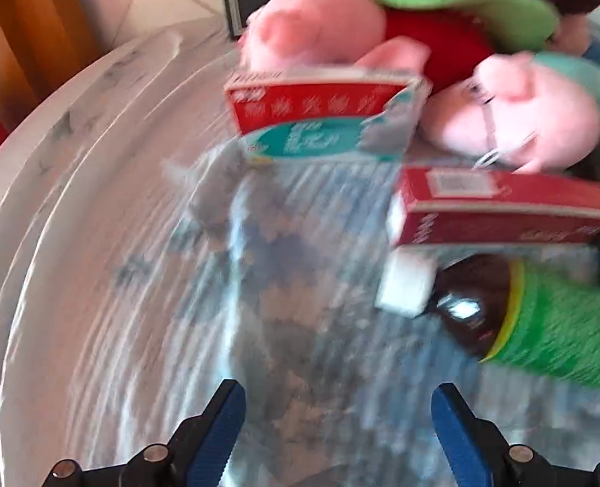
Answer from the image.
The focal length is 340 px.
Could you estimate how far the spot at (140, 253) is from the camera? 19.2cm
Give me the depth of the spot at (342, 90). 16.9cm
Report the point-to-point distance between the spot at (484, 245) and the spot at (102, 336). 22.7cm
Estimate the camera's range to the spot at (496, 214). 14.5cm
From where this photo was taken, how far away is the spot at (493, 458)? 6.0cm
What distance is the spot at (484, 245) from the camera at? 17.6cm
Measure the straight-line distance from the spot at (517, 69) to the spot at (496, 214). 9.1cm
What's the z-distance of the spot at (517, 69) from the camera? 14.4cm
